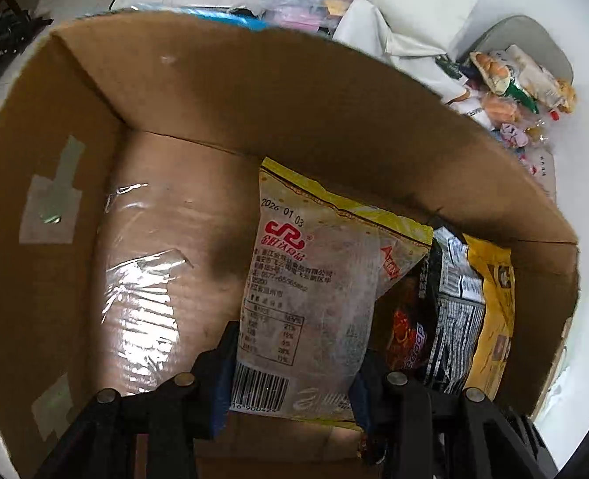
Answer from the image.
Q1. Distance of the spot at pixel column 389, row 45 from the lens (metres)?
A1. Estimated at 0.483 m.

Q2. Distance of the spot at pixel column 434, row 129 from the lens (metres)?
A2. Estimated at 0.092 m.

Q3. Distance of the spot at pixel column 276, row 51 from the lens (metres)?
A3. Estimated at 0.071 m.

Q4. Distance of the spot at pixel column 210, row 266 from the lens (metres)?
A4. Estimated at 0.163 m.

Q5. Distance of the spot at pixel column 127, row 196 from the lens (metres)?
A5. Estimated at 0.147 m.

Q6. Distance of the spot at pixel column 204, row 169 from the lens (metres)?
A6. Estimated at 0.160 m.

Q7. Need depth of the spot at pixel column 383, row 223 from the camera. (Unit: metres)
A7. Its depth is about 0.114 m.

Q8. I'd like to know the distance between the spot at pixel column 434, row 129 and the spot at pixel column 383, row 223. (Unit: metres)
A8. Somewhere around 0.047 m.

